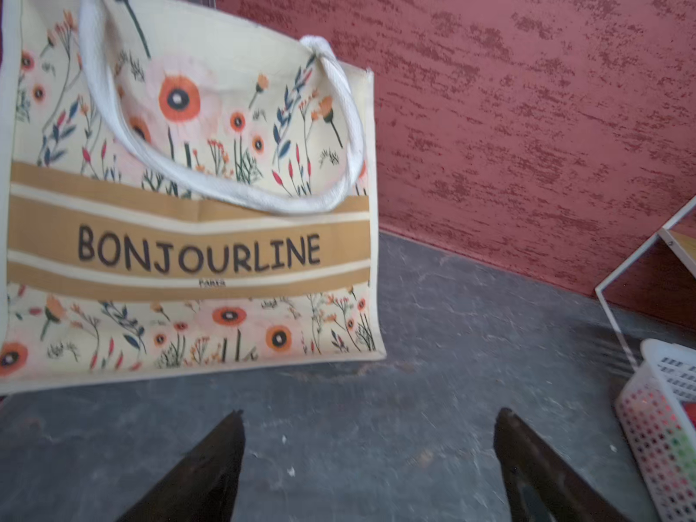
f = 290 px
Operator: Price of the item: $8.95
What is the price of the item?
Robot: $8.95
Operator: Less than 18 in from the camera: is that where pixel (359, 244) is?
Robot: yes
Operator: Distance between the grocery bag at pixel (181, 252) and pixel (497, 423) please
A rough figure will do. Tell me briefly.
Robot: Somewhere around 11 in.
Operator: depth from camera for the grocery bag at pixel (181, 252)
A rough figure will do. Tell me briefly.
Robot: Depth: 11 in.
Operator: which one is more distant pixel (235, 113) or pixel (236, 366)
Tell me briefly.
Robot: That's pixel (236, 366).
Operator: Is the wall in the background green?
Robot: No, it's reddish.
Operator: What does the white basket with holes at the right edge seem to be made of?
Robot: It seems to be made of plastic.
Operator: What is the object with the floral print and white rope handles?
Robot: A tote bag
